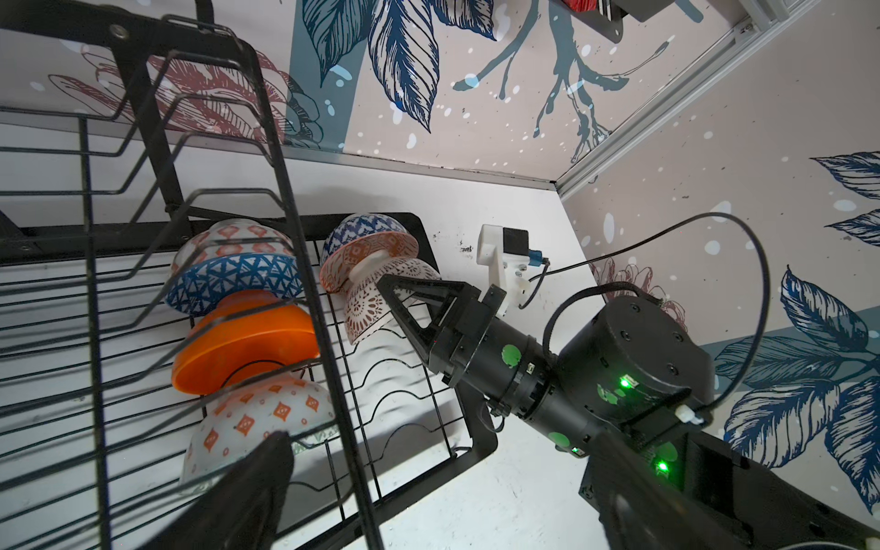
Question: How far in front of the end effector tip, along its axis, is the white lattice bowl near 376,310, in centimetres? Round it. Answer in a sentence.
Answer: Looking down the gripper's axis, the fingertips are behind the white lattice bowl near 376,310 by 17 centimetres.

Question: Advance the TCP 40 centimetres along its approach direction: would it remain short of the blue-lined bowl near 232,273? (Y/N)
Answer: N

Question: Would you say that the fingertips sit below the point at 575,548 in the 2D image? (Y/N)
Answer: N.

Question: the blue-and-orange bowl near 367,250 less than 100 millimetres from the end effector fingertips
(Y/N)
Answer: N

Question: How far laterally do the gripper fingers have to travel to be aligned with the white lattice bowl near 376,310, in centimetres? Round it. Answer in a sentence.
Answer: With respect to the gripper tips, the lateral displacement of the white lattice bowl near 376,310 is 5 centimetres left.

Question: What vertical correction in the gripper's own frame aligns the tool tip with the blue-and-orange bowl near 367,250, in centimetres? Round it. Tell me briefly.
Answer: Go 4 centimetres down.

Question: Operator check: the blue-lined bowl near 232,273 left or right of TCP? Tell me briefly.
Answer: The blue-lined bowl near 232,273 lies to the gripper's left.

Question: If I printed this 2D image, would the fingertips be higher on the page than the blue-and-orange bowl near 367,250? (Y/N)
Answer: N.

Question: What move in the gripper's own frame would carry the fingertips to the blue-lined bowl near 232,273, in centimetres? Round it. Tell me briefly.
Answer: Shift 17 centimetres left, 3 centimetres down and 17 centimetres forward.

